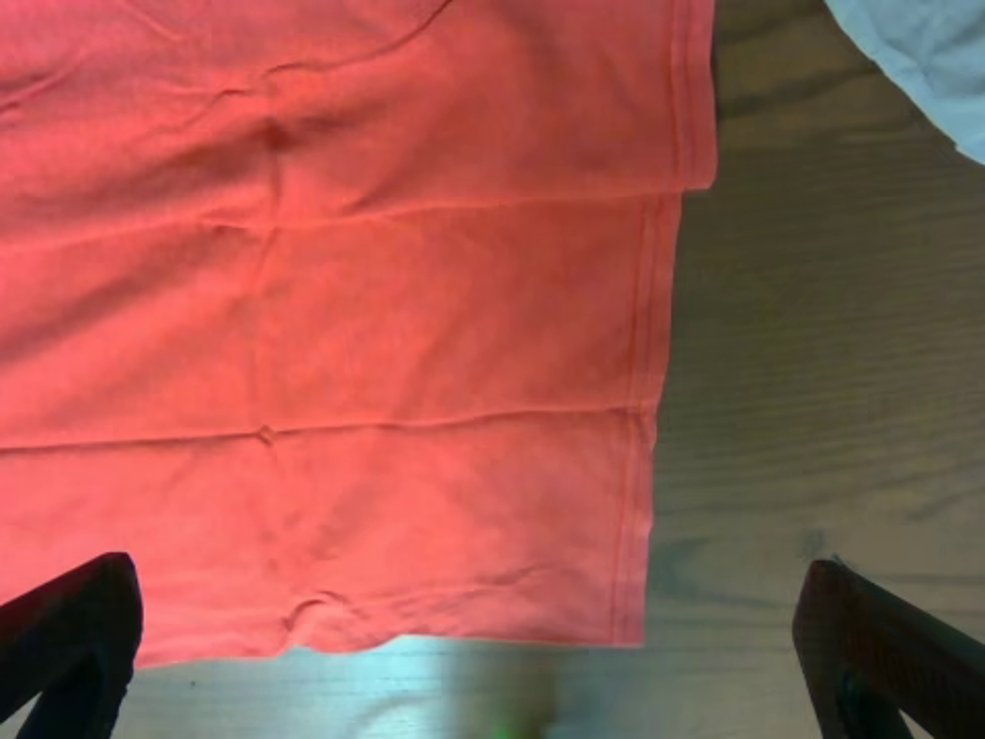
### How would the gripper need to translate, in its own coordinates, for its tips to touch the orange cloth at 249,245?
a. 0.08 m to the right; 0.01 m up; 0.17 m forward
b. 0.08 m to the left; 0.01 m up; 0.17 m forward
b

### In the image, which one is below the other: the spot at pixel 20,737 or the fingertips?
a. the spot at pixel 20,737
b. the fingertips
a

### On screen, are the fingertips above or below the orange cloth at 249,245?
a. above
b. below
b

